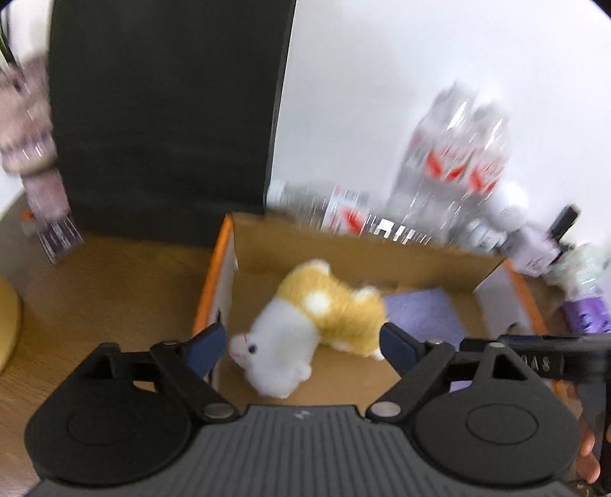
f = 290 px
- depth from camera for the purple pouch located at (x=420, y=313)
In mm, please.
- 285 mm from the camera.
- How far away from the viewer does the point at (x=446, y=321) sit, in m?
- Close to 0.286 m.
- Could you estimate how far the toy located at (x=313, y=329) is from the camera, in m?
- About 0.218 m.
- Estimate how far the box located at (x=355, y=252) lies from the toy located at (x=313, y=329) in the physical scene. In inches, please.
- It comes to 3.8 in.
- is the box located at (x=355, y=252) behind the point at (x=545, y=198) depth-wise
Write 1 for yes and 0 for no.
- 0
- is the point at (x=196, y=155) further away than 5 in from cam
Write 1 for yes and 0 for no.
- 1
